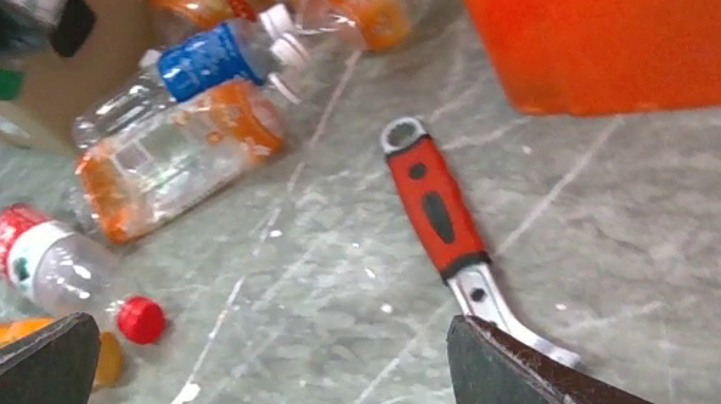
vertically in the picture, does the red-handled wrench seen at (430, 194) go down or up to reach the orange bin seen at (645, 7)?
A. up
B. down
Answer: A
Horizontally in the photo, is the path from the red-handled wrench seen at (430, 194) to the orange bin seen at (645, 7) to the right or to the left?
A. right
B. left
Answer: A
